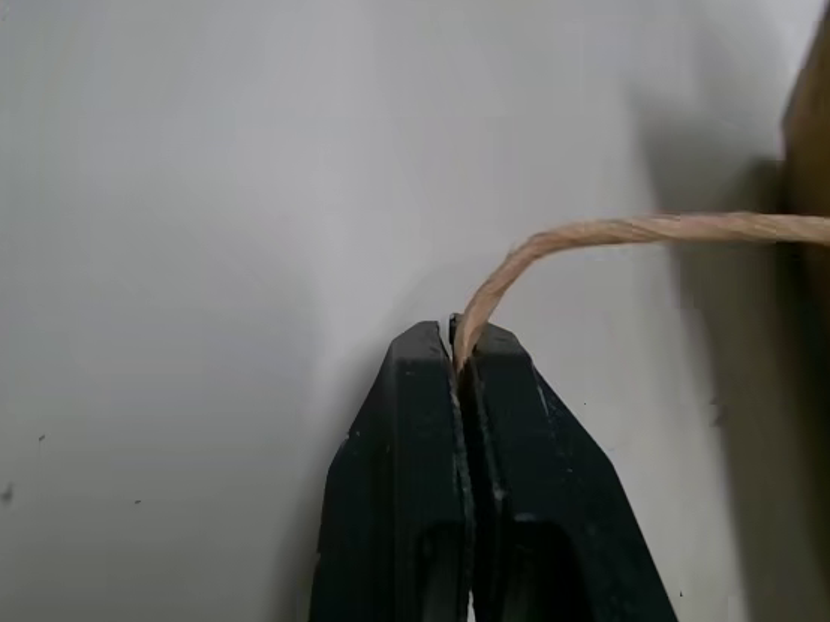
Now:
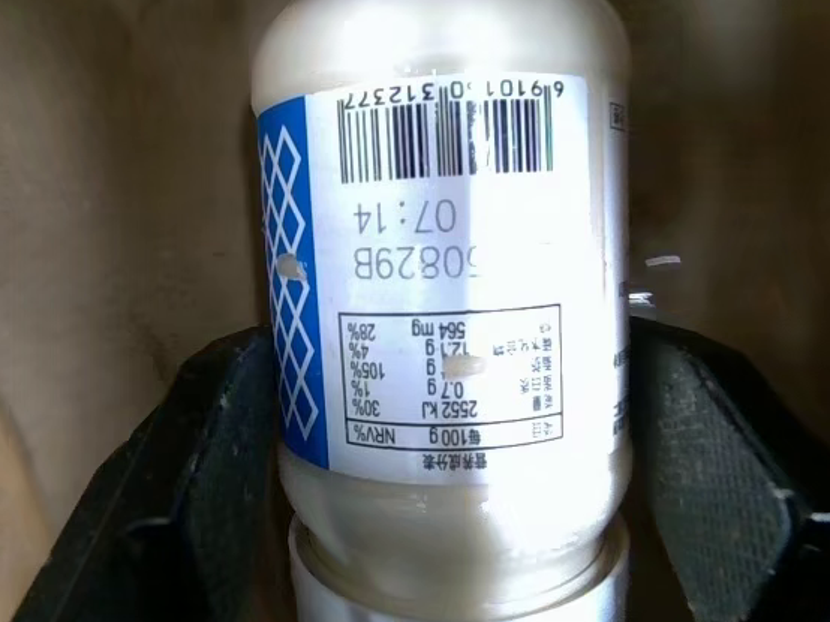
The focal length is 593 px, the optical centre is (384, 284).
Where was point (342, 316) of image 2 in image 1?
out of view
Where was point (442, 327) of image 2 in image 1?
out of view
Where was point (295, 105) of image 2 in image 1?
out of view
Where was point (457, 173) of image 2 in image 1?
out of view
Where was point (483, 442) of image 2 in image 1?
out of view
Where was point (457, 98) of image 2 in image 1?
out of view
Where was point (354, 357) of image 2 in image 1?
out of view
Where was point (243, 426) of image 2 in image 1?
on the gripper
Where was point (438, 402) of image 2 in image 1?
out of view
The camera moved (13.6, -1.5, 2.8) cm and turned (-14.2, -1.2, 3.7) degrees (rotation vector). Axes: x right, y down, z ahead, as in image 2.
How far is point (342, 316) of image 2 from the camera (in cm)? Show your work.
In image 1: out of view, so can't triangulate
Depth by eye ≈ 7.6 cm
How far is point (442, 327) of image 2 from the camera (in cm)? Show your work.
In image 1: out of view, so can't triangulate
Depth by eye ≈ 7.2 cm
